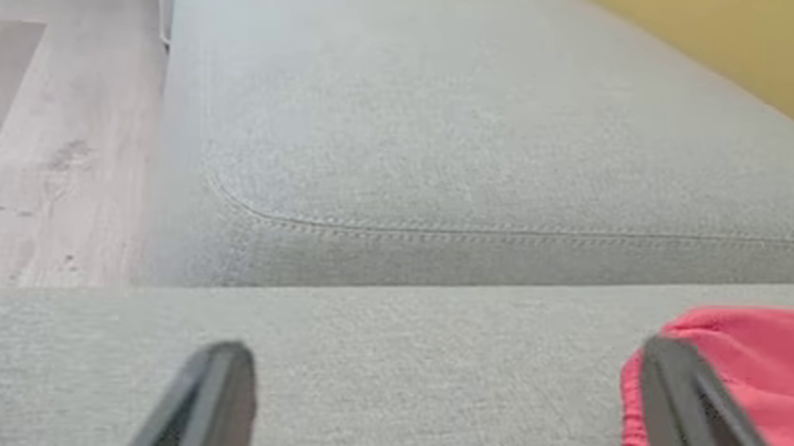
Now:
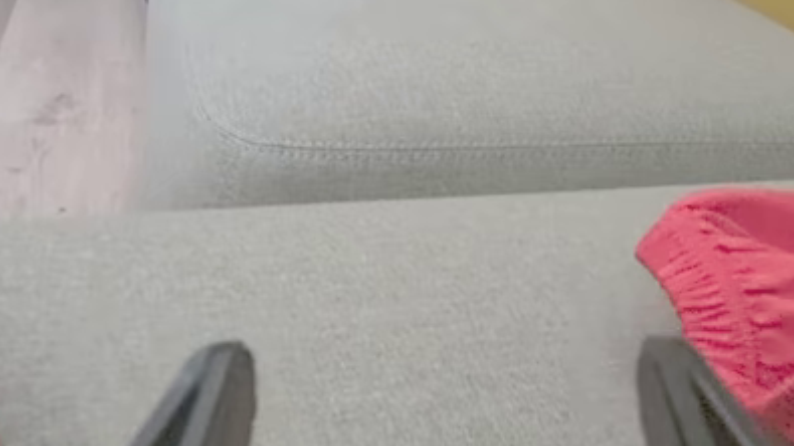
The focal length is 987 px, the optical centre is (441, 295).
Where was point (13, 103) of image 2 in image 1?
[27, 146]
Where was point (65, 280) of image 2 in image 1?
[73, 365]
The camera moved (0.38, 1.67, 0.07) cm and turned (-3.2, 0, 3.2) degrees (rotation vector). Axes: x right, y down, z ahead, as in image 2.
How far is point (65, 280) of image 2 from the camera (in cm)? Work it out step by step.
In image 1: (73, 365)
Lens distortion: small
Corrected for the turn = (73, 365) rotated by (3.2, 0, -3.2) degrees = (77, 330)
Disparity in y = 330 − 280 = 50 px
Pixels from centre = 330 − 295 = 35 px
Depth = (focal length × move down − pixels from centre × move ahead) ÷ disparity = (987 × 1.67 − 35 × 0.07) ÷ 50 = (1648.29 − 2.45) ÷ 50 = 1645.84 ÷ 50 = 32.9 cm
